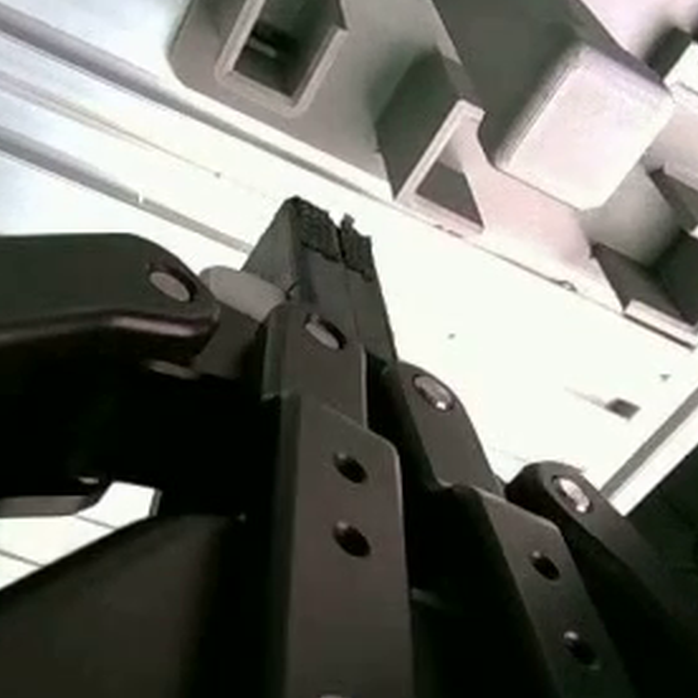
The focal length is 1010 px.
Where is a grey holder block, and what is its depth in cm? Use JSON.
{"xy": [433, 102], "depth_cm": 31.4}
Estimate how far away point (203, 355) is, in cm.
12.3
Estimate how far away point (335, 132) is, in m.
0.347
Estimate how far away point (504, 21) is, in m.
0.234
